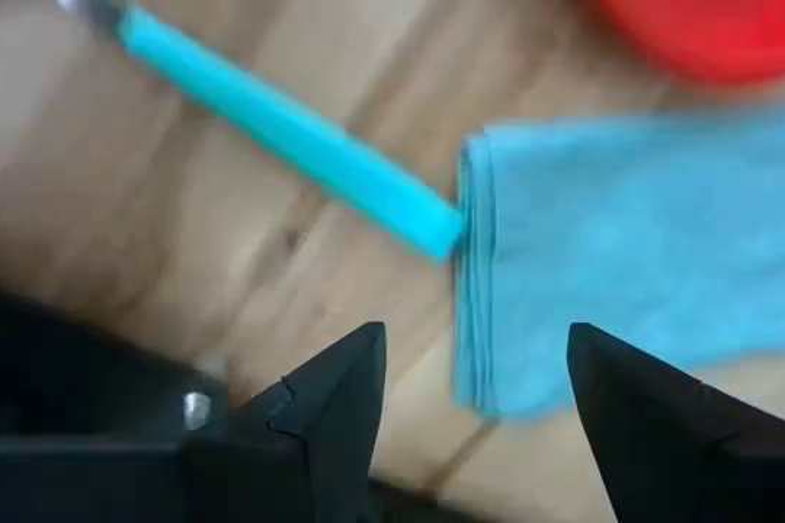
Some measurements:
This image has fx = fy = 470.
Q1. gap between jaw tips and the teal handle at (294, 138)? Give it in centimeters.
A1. Approximately 8.8 cm.

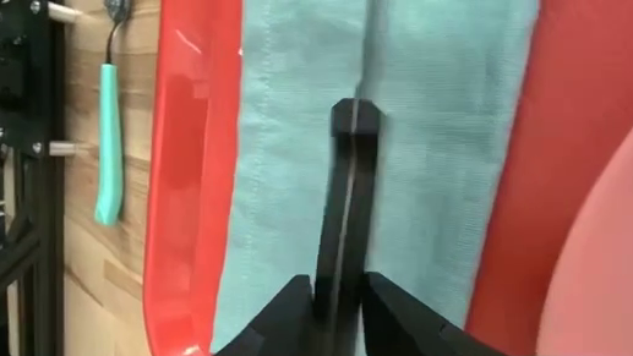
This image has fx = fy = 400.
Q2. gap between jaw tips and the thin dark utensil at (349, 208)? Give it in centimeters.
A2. Approximately 2.6 cm.

